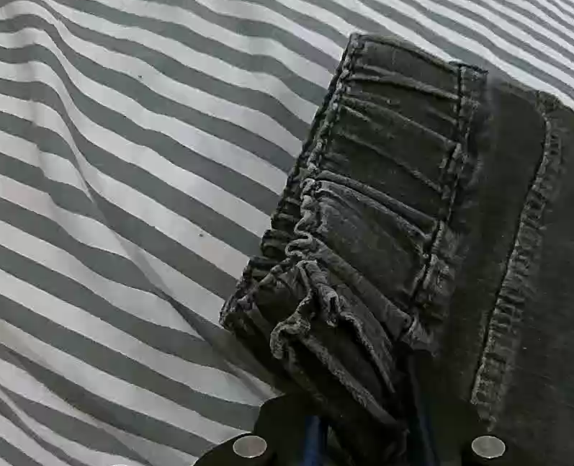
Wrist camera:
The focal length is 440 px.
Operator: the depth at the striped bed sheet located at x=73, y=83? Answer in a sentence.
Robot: The camera is separated from the striped bed sheet located at x=73, y=83 by 0.176 m.
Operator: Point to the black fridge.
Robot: I can't spot any black fridge.
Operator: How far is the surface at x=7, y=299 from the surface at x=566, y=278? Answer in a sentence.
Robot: The real-world distance between the surface at x=7, y=299 and the surface at x=566, y=278 is approximately 0.196 m.
